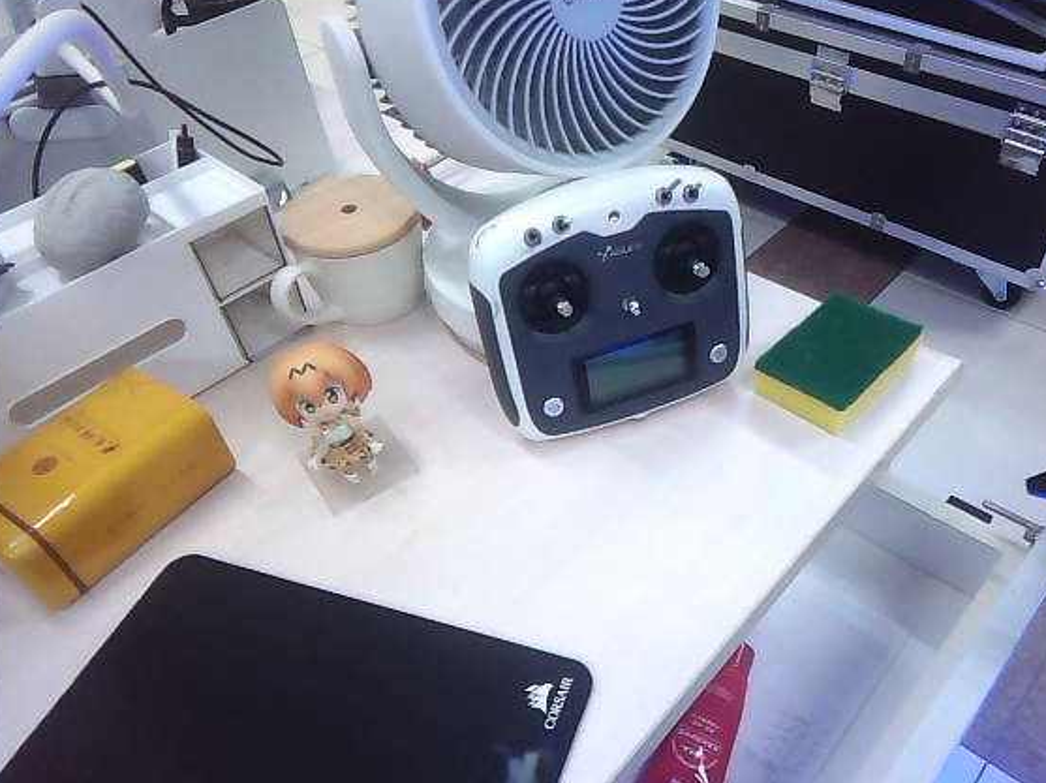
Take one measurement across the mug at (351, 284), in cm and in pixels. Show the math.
Real span ~ 11.2 cm
Opposite edges: (273, 302), (422, 268)
Apparent span = sqrt((422 - 273)**2 + (302 - 268)**2) = 153 px
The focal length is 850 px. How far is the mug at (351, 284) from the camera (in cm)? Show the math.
Depth = focal length * real span / apparent span = 850 * 11.2 / 153 = 62.2 cm
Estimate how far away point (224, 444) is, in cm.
55.6
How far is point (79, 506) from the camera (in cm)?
49.2
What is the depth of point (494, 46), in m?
0.462
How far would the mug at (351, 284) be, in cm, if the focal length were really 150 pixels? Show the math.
Depth = focal length * real span / apparent span = 150 * 11.2 / 153 = 11.0 cm
